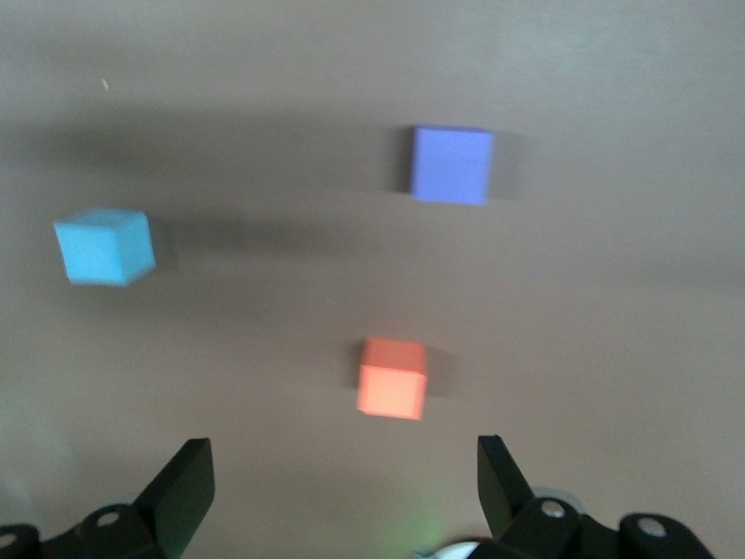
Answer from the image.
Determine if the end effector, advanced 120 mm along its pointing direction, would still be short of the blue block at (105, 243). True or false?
True
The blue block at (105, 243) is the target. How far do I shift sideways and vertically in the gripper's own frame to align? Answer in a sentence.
To center the blue block at (105, 243) on the tool axis, the gripper moves 25.1 cm left and 6.4 cm up.
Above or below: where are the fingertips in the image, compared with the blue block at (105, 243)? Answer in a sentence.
The fingertips appear below the blue block at (105, 243) in the image.
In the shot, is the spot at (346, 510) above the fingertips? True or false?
False.
